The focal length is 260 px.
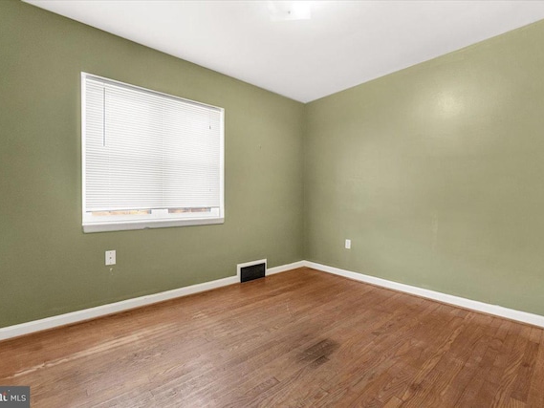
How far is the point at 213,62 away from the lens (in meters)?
2.83

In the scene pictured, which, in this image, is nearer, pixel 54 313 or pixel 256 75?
pixel 54 313

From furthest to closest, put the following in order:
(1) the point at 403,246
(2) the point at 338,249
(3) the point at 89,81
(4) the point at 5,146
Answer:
(2) the point at 338,249 → (1) the point at 403,246 → (3) the point at 89,81 → (4) the point at 5,146

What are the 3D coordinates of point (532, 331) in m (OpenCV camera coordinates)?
(2.10, 1.03, 2.09)

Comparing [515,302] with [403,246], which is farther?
[403,246]

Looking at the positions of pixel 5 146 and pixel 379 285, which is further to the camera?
pixel 379 285

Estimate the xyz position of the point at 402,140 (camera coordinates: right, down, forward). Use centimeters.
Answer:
(152, -74, 301)

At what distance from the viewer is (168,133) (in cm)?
272

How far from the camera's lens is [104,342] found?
1880 mm

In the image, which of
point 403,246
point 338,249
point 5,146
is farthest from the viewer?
point 338,249

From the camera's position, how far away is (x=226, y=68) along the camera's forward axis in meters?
2.96

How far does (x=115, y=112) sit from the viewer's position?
237 cm

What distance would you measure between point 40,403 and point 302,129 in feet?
12.8

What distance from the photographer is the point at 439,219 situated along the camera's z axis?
8.95 ft

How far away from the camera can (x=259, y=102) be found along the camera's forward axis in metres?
3.49

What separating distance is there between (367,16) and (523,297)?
8.98 feet

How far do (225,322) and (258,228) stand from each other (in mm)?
1492

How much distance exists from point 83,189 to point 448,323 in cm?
336

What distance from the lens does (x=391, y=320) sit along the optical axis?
2.27 meters

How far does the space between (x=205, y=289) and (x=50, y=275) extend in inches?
55.8

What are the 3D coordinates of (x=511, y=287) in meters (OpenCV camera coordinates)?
(2.13, 0.74, 2.31)

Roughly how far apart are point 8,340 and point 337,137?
391cm

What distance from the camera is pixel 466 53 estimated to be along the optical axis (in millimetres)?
2534
